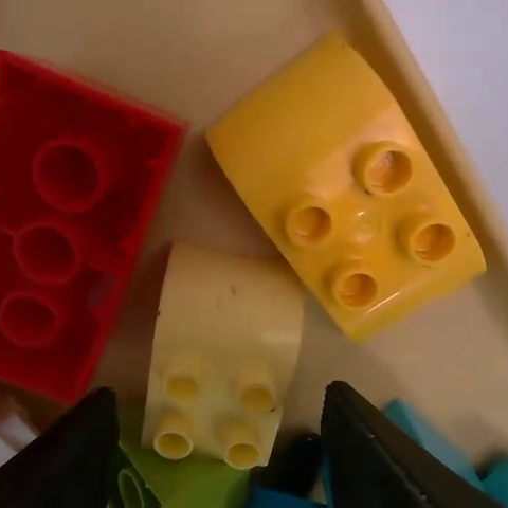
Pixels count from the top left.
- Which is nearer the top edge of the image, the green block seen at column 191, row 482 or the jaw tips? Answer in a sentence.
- The jaw tips are closer to the top edge than the green block seen at column 191, row 482.
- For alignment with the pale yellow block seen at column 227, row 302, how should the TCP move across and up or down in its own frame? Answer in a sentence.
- Aligning the claw with the pale yellow block seen at column 227, row 302 in gripper coordinates takes 0.1 centimetres to the right and 2.4 centimetres up.
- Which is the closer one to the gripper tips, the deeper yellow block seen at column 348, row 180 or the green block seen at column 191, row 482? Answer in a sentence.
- That's the green block.
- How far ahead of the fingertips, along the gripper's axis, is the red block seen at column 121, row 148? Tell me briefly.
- 0.8 centimetres in the pointing direction.
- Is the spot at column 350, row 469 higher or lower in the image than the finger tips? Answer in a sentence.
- In the image, the spot at column 350, row 469 appears lower than the finger tips.
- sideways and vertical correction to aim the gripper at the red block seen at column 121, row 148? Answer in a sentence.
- Correction is 1.9 centimetres to the left and 5.7 centimetres up.
